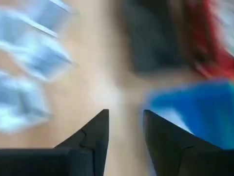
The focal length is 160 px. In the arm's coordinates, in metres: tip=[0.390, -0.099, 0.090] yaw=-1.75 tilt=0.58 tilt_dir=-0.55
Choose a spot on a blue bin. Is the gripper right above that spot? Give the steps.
Blue bin: pixel (194, 110)
Spot straight below the gripper: (101, 115)
Error right in the image ≈ 0.129 m
Error up in the image ≈ 0.009 m
Image right, in the arm's axes = (cos(yaw), sin(yaw)) = (cos(-1.75), sin(-1.75)) = (-0.178, -0.984)
Image up, in the arm's axes = (-sin(yaw), cos(yaw)) = (0.984, -0.178)
Move = error right × image right + error up × image up = 0.129 × (-0.178, -0.984) + 0.009 × (0.984, -0.178) = (-0.014, -0.129) m
New position = tip + move = (0.390, -0.099) + (-0.014, -0.129) = (0.376, -0.228) m
Distance to move = √((-0.014)² + (-0.129)²) = 0.130 m
Lined up (within 0.02 m)? 0.130 ≥ 0.02, so no
